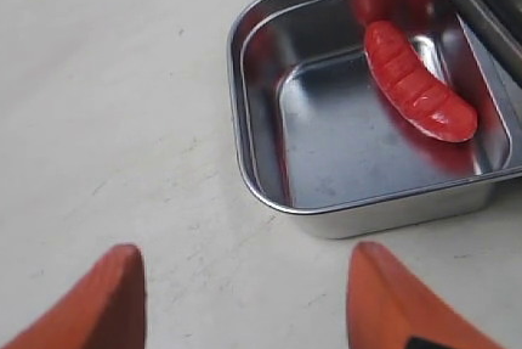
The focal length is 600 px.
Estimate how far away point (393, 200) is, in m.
0.272
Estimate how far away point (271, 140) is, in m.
0.365
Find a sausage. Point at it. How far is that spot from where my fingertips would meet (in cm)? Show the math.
Where the fingertips would meet: at (246, 290), depth ≈ 12.0 cm
Sausage: at (419, 83), depth ≈ 33.4 cm
Forward = object depth - fingertip depth = 33.4 - 12.0 = 21.4 cm
Right of the fingertips ≈ 9.9 cm
Down from the fingertips ≈ -5.8 cm
Distance = sqrt(forward^2 + right^2 + down^2) = sqrt(21.4^2 + 9.9^2 + (-5.8)^2) = 24.3 cm
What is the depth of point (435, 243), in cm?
31.5
